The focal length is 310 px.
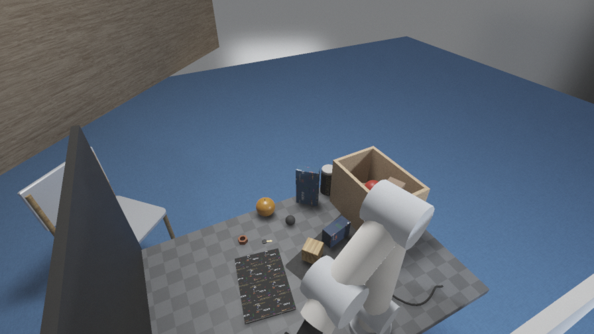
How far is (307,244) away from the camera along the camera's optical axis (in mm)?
1077

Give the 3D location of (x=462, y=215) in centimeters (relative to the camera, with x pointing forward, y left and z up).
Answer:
(249.9, -133.8, -38.9)

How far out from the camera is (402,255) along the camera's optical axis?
0.634 m

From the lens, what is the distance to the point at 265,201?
48.49 inches

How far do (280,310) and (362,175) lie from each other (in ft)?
2.131

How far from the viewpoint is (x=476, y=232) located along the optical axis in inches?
92.66

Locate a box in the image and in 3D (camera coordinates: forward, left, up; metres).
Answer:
[307,185], at (1.249, -0.042, -0.074)

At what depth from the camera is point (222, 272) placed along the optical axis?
1.062 m

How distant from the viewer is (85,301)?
0.520 m

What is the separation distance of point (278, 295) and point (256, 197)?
1.722m

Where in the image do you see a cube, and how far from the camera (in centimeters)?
[312,250], 105.7 centimeters

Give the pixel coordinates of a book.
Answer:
(263, 285)

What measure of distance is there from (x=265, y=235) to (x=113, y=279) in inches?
22.40

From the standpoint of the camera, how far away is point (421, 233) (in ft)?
1.928

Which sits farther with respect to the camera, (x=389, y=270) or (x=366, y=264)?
(x=389, y=270)

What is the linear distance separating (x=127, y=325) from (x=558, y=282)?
2515mm

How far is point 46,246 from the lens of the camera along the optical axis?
2.272 m

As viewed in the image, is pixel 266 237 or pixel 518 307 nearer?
pixel 266 237

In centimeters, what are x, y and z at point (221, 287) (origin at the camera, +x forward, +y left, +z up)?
(101.7, 25.0, -39.6)

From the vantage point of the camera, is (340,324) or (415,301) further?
(415,301)
